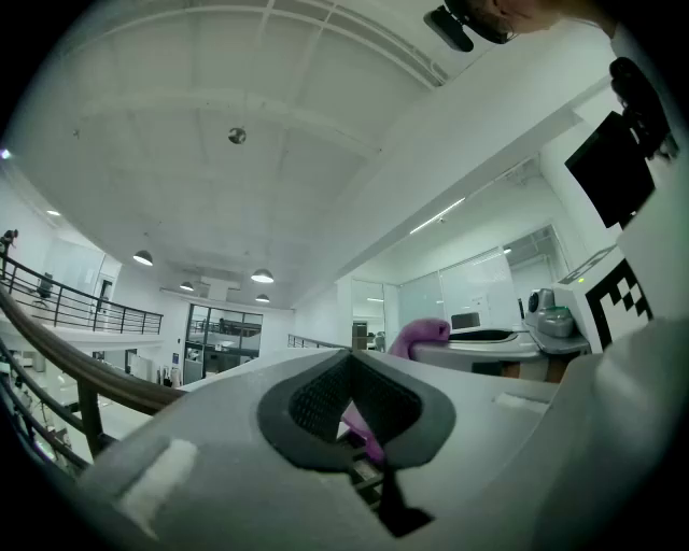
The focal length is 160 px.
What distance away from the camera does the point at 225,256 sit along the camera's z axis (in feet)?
15.348

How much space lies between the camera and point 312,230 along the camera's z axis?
386.0 centimetres

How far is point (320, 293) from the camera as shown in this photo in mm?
4058

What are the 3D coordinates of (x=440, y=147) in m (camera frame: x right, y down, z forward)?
(0.790, -1.035, 1.034)

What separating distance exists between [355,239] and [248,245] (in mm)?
3592

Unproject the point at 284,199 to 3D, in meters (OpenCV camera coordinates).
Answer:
(-1.194, -1.438, 2.932)

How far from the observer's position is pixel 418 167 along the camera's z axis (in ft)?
4.194

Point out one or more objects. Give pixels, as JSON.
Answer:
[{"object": "ceiling", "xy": [214, 141]}]

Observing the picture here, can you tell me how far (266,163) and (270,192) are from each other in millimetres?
627

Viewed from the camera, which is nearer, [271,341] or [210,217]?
[210,217]

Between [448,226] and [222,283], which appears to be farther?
[222,283]

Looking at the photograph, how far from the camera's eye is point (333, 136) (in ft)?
5.638

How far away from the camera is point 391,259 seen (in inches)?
161.59

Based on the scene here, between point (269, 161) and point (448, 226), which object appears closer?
point (269, 161)

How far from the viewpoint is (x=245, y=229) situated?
3621mm

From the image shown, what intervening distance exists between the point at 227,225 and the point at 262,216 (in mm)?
1027

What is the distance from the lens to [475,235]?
2.339 m

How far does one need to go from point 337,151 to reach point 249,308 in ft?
21.953
